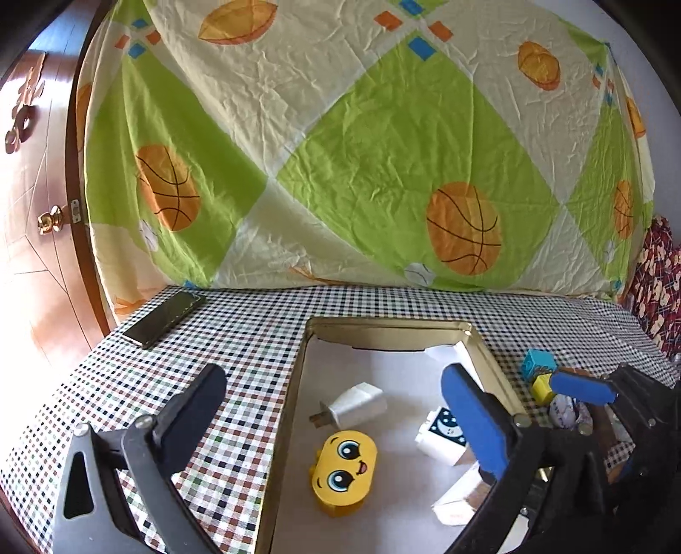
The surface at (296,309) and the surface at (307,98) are 32.5 centimetres apart.
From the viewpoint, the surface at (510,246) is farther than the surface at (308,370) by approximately 12.6 centimetres.
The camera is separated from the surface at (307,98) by 29.9 centimetres.
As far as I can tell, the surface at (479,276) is 41.9 centimetres from the camera.
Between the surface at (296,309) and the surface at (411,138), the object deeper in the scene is the surface at (296,309).
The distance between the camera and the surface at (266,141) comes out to 33.4 centimetres.
